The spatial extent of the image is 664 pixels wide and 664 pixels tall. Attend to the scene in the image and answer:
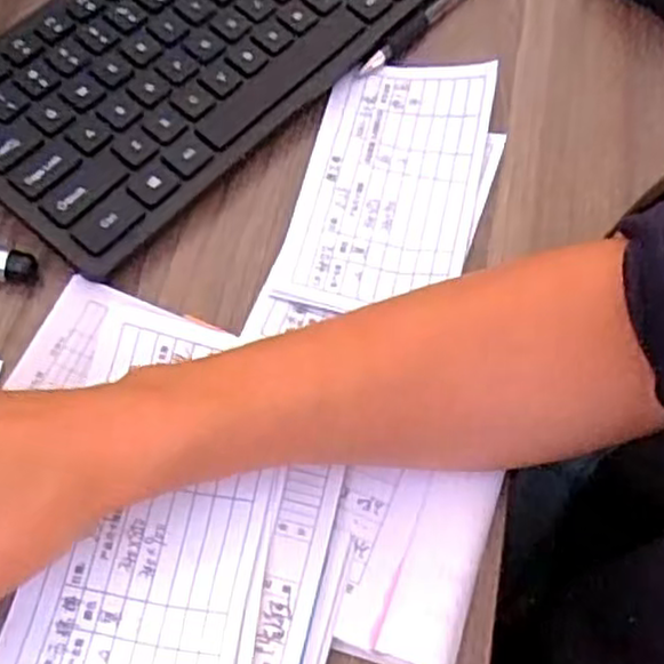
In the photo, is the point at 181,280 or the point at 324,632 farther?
the point at 181,280

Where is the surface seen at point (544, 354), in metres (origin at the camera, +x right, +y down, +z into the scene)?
(0.071, 0.008, 0.284)

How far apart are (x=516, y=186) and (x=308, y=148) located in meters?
0.100

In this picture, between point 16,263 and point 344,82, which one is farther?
point 344,82

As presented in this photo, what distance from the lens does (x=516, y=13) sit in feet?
1.536

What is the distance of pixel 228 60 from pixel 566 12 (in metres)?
0.190

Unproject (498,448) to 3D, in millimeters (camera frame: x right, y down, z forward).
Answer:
(59, 42, 294)

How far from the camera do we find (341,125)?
403 mm

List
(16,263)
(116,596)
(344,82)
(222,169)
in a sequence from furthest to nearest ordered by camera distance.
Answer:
(344,82)
(222,169)
(16,263)
(116,596)

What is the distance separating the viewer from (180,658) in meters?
0.258

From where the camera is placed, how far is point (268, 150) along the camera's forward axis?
38.4 centimetres

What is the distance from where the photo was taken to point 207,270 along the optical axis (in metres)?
0.354

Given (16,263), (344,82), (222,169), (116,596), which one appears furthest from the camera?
(344,82)

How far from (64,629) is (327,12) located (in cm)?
31.7

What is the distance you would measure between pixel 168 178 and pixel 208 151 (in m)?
0.024

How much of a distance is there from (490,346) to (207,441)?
0.336ft

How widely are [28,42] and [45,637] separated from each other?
26.6cm

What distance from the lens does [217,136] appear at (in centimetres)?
37.4

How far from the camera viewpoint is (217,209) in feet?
1.190

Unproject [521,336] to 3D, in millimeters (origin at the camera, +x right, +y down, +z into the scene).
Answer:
(64, 2, 284)

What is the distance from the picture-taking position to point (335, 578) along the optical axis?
0.937 feet

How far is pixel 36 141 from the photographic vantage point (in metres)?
0.352

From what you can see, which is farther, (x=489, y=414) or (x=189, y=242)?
(x=189, y=242)
